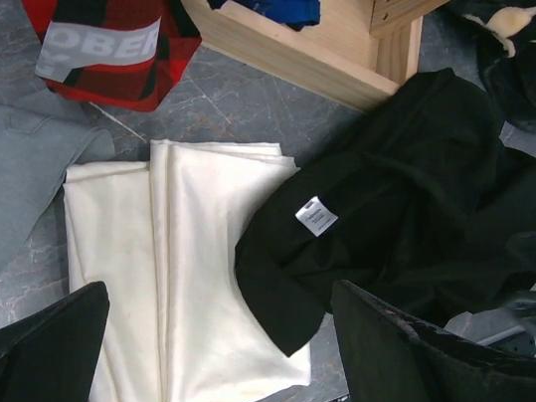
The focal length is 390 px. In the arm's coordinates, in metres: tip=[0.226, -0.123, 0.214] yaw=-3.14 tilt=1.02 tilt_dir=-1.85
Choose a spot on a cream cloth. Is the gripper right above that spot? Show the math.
Cream cloth: at (188, 355)
Going straight down, the gripper lands at: (125, 279)
Error right in the picture ≈ 0.054 m
Error up in the picture ≈ -0.066 m
Picture right, in the arm's axes = (cos(yaw), sin(yaw)) = (cos(-3.14), sin(-3.14)) = (-1.000, -0.002)
Picture up, in the arm's axes = (-sin(yaw), cos(yaw)) = (0.002, -1.000)
Move = error right × picture right + error up × picture up = 0.054 × (-1.000, -0.002) + (-0.066) × (0.002, -1.000) = (-0.054, 0.066) m
Target = tip + move = (0.226, -0.123) + (-0.054, 0.066) = (0.172, -0.057) m
Distance to move = √((-0.054)² + 0.066²) = 0.085 m
Lined up (within 0.02 m)? 0.085 ≥ 0.02, so no
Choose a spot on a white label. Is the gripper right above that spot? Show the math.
White label: at (313, 214)
Going straight down, the gripper lands at: (125, 279)
Error right in the picture ≈ 0.180 m
Error up in the picture ≈ 0.062 m
Picture right, in the arm's axes = (cos(yaw), sin(yaw)) = (cos(-3.14), sin(-3.14)) = (-1.000, -0.002)
Picture up, in the arm's axes = (-sin(yaw), cos(yaw)) = (0.002, -1.000)
Move = error right × picture right + error up × picture up = 0.180 × (-1.000, -0.002) + 0.062 × (0.002, -1.000) = (-0.180, -0.062) m
Target = tip + move = (0.226, -0.123) + (-0.180, -0.062) = (0.046, -0.185) m
Distance to move = √((-0.180)² + (-0.062)²) = 0.190 m
Lined up (within 0.02 m)? 0.190 ≥ 0.02, so no
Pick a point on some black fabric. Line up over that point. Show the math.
Black fabric: at (433, 201)
Going straight down, the gripper lands at: (125, 279)
Error right in the picture ≈ 0.282 m
Error up in the picture ≈ 0.073 m
Picture right, in the arm's axes = (cos(yaw), sin(yaw)) = (cos(-3.14), sin(-3.14)) = (-1.000, -0.002)
Picture up, in the arm's axes = (-sin(yaw), cos(yaw)) = (0.002, -1.000)
Move = error right × picture right + error up × picture up = 0.282 × (-1.000, -0.002) + 0.073 × (0.002, -1.000) = (-0.282, -0.074) m
Target = tip + move = (0.226, -0.123) + (-0.282, -0.074) = (-0.056, -0.197) m
Distance to move = √((-0.282)² + (-0.074)²) = 0.292 m
Already lined up (within 0.02 m)? 0.292 ≥ 0.02, so no
